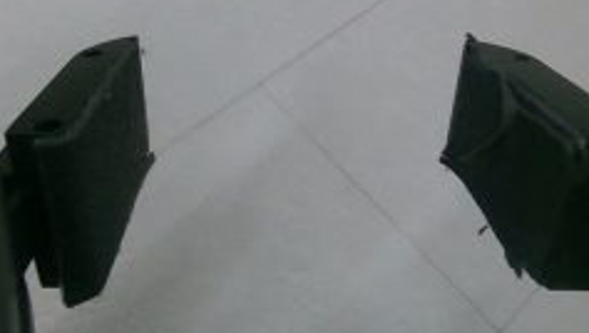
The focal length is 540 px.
From this vantage point, how far off is point [356, 58]? Roughly is fine. Use a full sentence.
In this image, the depth of point [356, 58] is roughly 0.17 meters.
From this vantage point, how far off is point [393, 80]? Roughly is fine. Use a full sentence.
In this image, the depth of point [393, 80] is roughly 0.17 meters.
From this vantage point, how far off is point [428, 294]? Roughly is fine. Use a full sentence.
In this image, the depth of point [428, 294] is roughly 0.14 meters.
From this vantage point, how far off is point [43, 3]? Roughly is fine. Use a full sentence.
In this image, the depth of point [43, 3] is roughly 0.16 meters.
